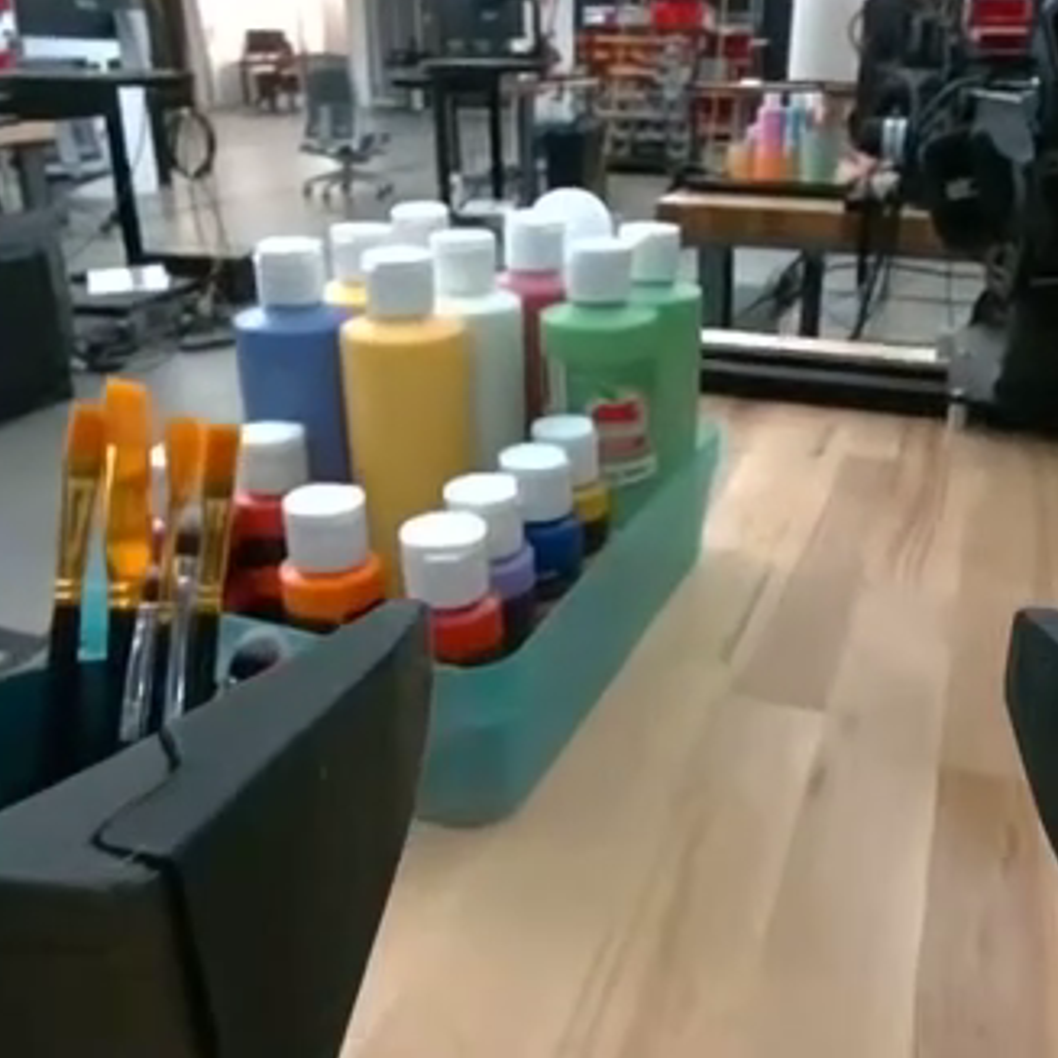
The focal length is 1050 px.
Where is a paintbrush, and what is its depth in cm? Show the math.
Pixel: (124, 470)
Endpoints: (127, 383), (127, 700)
Size in pixels = 700 - 383 = 317 px
True size ≈ 7.3 cm
Distance = focal length · true size / size in pixels = 1050 · 7.3 / 317 = 24.2 cm
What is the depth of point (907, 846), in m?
0.312
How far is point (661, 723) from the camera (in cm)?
36.4
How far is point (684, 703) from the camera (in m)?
0.374
